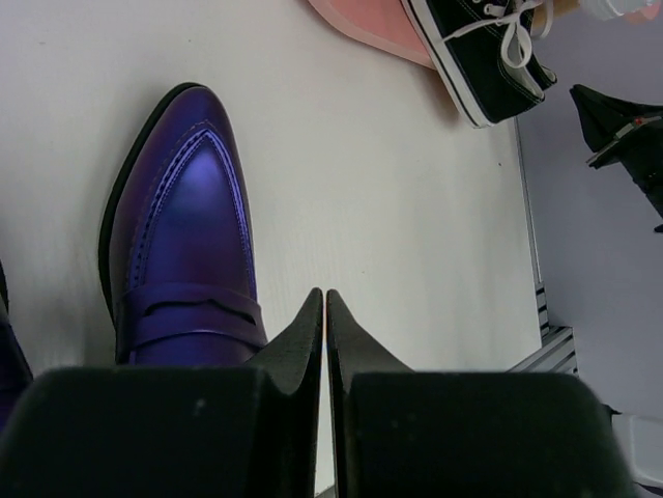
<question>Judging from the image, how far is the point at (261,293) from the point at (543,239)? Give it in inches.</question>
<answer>Approx. 22.9 in</answer>
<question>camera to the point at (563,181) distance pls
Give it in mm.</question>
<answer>Approx. 673 mm</answer>
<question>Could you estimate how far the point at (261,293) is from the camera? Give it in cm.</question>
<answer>Approx. 32.2 cm</answer>
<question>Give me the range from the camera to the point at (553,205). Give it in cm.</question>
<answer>Approx. 69.0 cm</answer>
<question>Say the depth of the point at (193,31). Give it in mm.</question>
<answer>Approx. 299 mm</answer>
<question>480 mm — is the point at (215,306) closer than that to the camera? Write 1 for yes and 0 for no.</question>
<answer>1</answer>
